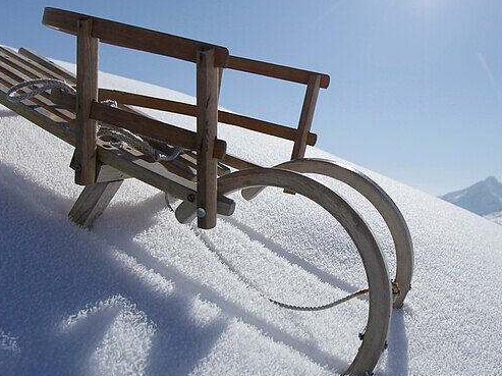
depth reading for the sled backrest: 28.5 in.
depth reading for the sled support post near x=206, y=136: 29.2 in.
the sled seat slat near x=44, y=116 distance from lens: 34.9 in.
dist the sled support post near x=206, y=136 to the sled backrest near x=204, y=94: 2.2 in.
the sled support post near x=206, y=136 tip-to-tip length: 9.7 in.
